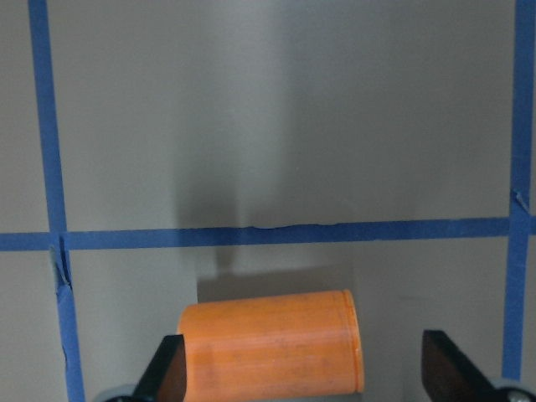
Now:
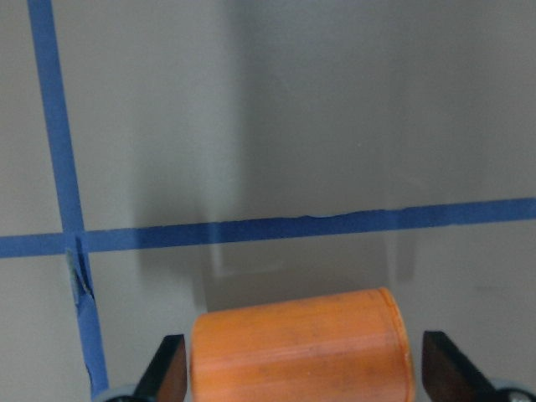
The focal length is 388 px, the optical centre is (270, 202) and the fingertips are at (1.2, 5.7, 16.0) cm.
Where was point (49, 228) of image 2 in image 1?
[38, 227]
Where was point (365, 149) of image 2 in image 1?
[303, 172]
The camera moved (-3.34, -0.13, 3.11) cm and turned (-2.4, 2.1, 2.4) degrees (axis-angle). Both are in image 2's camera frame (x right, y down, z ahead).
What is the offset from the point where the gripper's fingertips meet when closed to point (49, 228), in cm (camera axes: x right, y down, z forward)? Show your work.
In image 1: (38, 227)
Lens distortion: small
With the camera's turn undone = (38, 227) rotated by (2.4, -2.1, -2.4) degrees = (20, 221)
Shift in x = 20 - 49 = -29 px
Pixels from centre = 20 - 270 = -250 px
Depth = (focal length * move right - pixels from centre * move ahead) / shift = (388 * (-3.34) - (-250) * 3.11) / (-29) = (-1295.92 - (-777.5)) / (-29) = -518.42 / (-29) = 17.9 cm
Right of the camera = (x - centre x) * depth / focal length = (49 - 270) * 17.9 / 388 = -10.2 cm
Down from the camera = (y - centre y) * depth / focal length = (228 - 202) * 17.9 / 388 = 1.2 cm
From the fingertips = (right, down, depth) - fingertips = (-10.2, 1.2, 17.9) - (1.2, 5.7, 16.0) = (-11.4, -4.5, 1.9) cm
If I closed now, would that point be between the fingertips? no
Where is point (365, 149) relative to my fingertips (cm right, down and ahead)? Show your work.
In image 1: (303, 172)
Lens distortion: small
With the camera's turn undone = (303, 172) rotated by (2.4, -2.1, -2.4) degrees = (287, 155)
Shift in x = 287 - 365 = -78 px
Pixels from centre = 287 - 270 = 17 px
Depth = (focal length * move right - pixels from centre * move ahead) / shift = (388 * (-3.34) - 17 * 3.11) / (-78) = (-1295.92 - 52.87) / (-78) = -1348.79 / (-78) = 17.3 cm
Right of the camera = (x - centre x) * depth / focal length = (365 - 270) * 17.3 / 388 = 4.2 cm
Down from the camera = (y - centre y) * depth / focal length = (149 - 202) * 17.3 / 388 = -2.4 cm
From the fingertips = (right, down, depth) - fingertips = (4.2, -2.4, 17.3) - (1.2, 5.7, 16.0) = (3.0, -8.1, 1.3) cm
If I closed now, would that point be between the fingertips? no
